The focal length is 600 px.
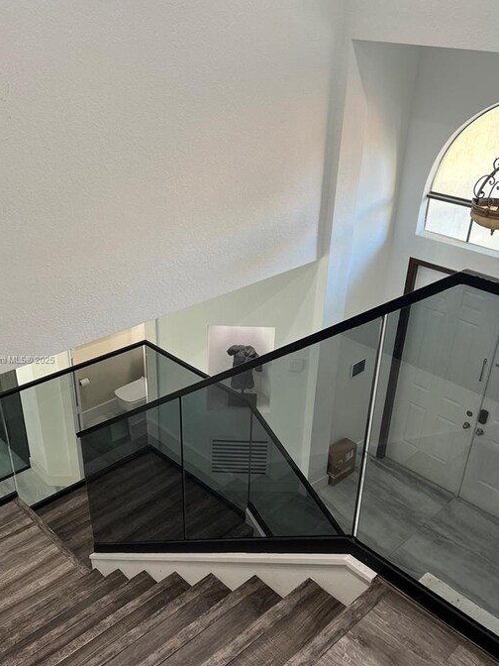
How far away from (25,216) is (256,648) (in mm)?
2300

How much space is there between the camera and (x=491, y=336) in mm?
2191

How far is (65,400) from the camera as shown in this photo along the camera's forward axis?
5618 millimetres

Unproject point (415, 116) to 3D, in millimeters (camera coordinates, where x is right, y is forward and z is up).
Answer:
(1407, 5229, 1834)

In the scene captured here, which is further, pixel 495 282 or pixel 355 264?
pixel 355 264

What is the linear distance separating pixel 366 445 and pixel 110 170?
1.93 meters

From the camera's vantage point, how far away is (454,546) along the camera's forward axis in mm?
2545

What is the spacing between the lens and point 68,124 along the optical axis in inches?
117

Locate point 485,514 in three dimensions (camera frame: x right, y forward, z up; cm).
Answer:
(96, 243, -74)

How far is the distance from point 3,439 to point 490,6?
477 cm

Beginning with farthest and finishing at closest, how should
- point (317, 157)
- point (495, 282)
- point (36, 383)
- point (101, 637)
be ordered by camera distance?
point (36, 383) > point (317, 157) > point (101, 637) > point (495, 282)

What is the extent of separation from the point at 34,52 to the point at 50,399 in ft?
11.2

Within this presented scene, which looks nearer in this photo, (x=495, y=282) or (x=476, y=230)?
(x=495, y=282)

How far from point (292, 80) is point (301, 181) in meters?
0.68

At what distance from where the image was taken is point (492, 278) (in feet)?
7.27

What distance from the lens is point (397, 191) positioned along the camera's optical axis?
5.50m

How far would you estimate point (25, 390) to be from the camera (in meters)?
5.19

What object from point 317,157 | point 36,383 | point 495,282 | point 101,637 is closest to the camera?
point 495,282

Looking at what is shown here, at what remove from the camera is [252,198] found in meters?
4.04

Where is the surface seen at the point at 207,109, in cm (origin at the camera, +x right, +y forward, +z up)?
(-24, 354, 129)

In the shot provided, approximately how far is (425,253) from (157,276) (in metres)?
2.94

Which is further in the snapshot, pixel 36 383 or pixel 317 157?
pixel 36 383

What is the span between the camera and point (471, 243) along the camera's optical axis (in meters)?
5.36
